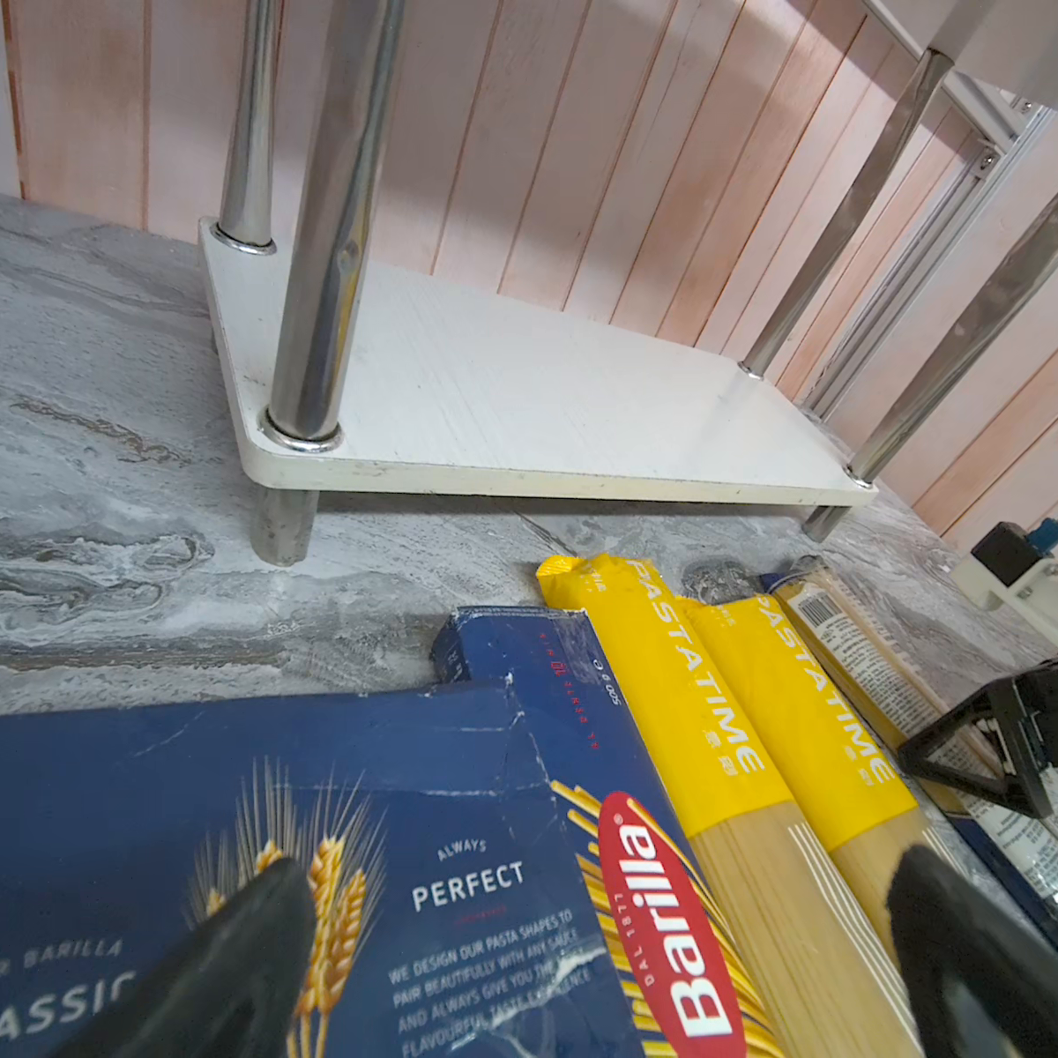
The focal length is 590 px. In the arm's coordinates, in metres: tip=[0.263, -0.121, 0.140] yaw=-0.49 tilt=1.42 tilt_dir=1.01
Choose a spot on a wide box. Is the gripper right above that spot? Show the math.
Wide box: at (137, 825)
Spot straight below the gripper: (482, 1021)
Error right in the picture ≈ -0.079 m
Error up in the picture ≈ 0.023 m
Picture right, in the arm's axes = (cos(yaw), sin(yaw)) = (cos(-0.49), sin(-0.49)) = (0.882, -0.471)
Picture up, in the arm's axes = (-sin(yaw), cos(yaw)) = (0.471, 0.882)
Move = error right × picture right + error up × picture up = -0.079 × (0.882, -0.471) + 0.023 × (0.471, 0.882) = (-0.059, 0.057) m
Goal = tip + move = (0.263, -0.121) + (-0.059, 0.057) = (0.204, -0.064) m
Distance to move = √((-0.059)² + 0.057²) = 0.082 m
Lined up (within 0.02 m)? 0.082 ≥ 0.02, so no
